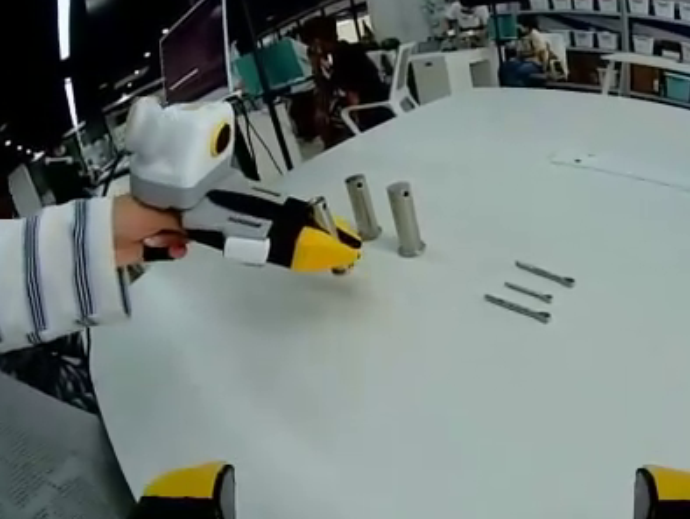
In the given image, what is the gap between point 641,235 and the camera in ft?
0.84

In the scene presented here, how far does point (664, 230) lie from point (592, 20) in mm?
5187

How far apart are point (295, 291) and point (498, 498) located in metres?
0.25

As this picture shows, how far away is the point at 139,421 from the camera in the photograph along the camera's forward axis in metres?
0.26

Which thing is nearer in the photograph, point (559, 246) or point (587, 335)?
point (587, 335)

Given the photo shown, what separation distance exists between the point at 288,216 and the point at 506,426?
8.07 inches

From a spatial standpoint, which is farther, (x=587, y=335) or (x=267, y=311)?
(x=267, y=311)

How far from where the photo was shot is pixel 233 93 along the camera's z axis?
0.62 meters

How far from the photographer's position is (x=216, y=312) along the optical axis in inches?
13.89

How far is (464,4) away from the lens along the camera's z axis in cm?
308.0

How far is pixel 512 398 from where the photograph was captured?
0.18m

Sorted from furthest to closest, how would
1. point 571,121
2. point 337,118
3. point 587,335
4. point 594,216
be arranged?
point 337,118
point 571,121
point 594,216
point 587,335

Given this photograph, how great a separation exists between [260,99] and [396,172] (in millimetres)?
1647

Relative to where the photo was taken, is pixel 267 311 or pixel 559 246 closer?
pixel 559 246

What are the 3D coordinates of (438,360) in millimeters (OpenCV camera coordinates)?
(58, 63, 221)

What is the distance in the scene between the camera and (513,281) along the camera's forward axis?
0.26 m

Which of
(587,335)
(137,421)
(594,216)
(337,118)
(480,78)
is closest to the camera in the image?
(587,335)

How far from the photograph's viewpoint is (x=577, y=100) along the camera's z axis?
2.319 feet

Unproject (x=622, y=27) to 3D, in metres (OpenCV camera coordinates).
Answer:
(3.214, -3.167, 3.015)

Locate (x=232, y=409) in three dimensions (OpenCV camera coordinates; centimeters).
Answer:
(-8.4, 10.2, 24.1)

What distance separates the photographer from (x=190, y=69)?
697 mm

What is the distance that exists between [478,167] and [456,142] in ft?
0.43

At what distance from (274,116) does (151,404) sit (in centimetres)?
181.3
